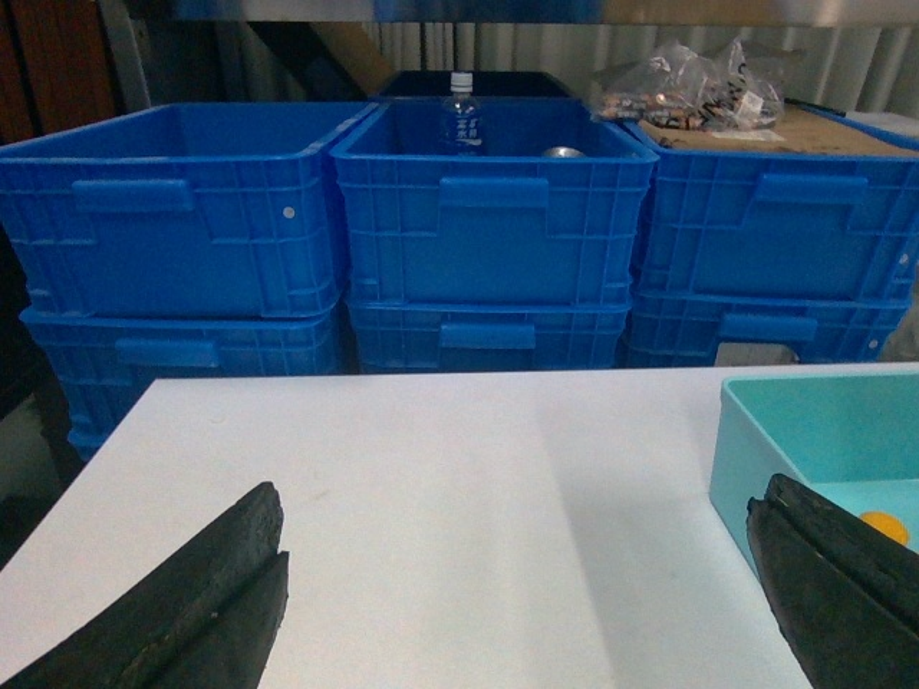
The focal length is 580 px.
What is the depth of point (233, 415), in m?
0.54
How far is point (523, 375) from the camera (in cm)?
60.1
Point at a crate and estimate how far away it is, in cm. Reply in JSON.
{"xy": [506, 226], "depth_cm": 58.0}
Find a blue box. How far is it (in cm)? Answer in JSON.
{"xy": [399, 338], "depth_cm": 64.6}
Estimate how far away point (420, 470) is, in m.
0.48
